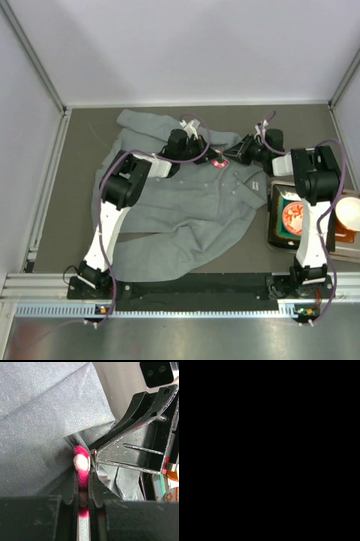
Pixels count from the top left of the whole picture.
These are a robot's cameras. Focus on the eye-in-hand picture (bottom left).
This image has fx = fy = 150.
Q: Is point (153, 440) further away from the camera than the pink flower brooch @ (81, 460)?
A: Yes
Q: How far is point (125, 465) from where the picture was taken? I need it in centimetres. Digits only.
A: 15.6
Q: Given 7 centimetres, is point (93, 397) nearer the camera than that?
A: No
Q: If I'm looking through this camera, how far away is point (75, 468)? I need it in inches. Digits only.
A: 5.3
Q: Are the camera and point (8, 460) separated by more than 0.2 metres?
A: No
